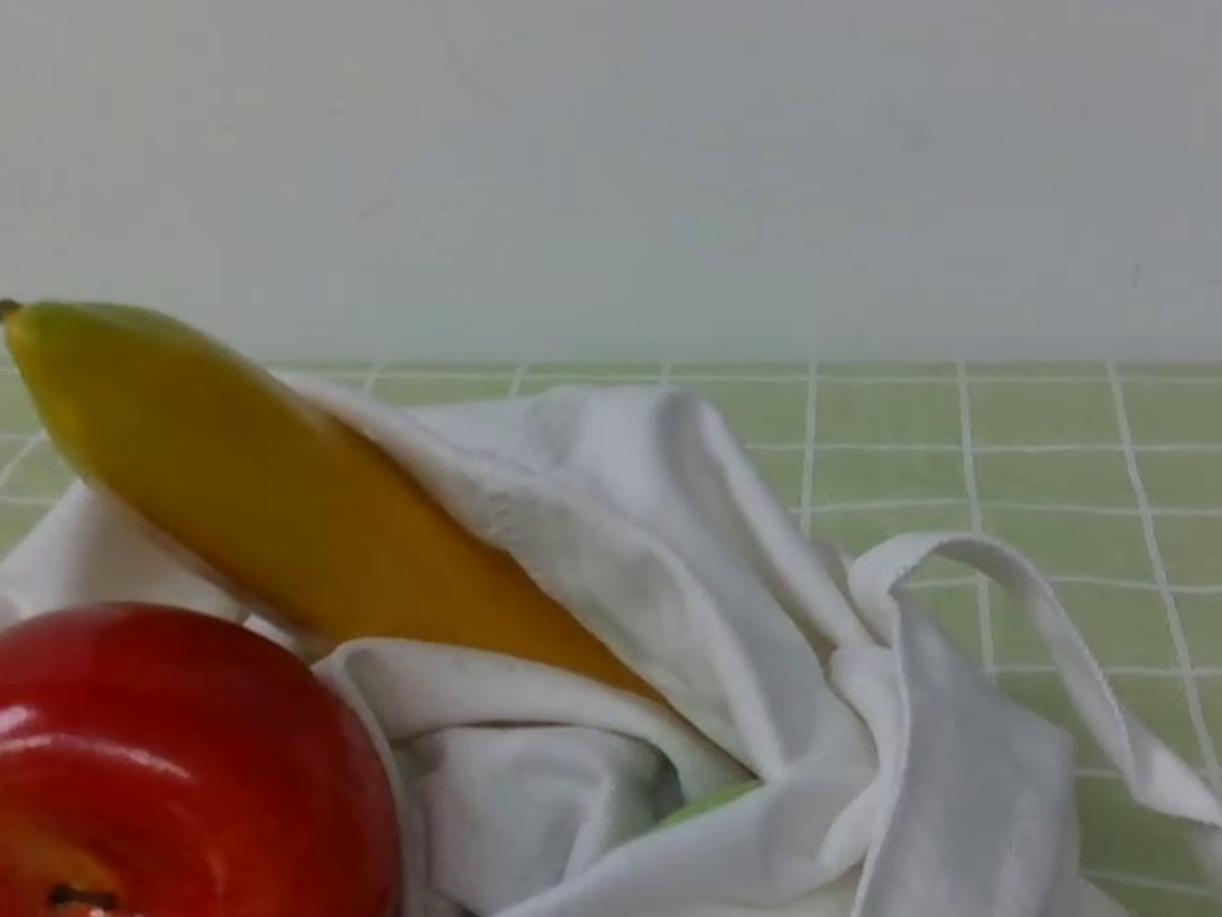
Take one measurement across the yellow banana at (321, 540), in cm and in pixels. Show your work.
Physical span ~ 3.4 cm
Opposite edges: (270, 618), (383, 448)
Span in the image = sqrt((383 - 270)**2 + (618 - 448)**2) = 204 px
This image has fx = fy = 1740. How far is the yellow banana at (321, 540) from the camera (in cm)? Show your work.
Depth = focal length * physical span / span in the image = 1740 * 3.4 / 204 = 29.0 cm
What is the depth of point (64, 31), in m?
0.49
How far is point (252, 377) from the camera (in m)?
0.28
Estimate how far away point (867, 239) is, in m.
0.52
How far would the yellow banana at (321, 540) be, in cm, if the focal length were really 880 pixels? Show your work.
Depth = focal length * physical span / span in the image = 880 * 3.4 / 204 = 14.7 cm
